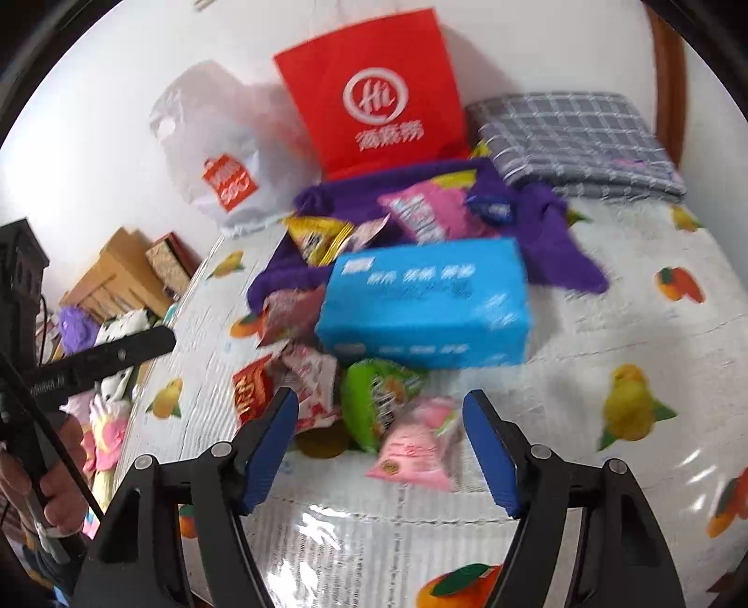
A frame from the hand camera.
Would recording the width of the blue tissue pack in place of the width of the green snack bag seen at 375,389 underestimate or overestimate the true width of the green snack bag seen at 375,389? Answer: overestimate
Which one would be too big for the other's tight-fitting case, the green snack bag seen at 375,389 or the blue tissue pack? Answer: the blue tissue pack
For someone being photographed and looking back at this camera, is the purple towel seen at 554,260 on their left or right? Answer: left
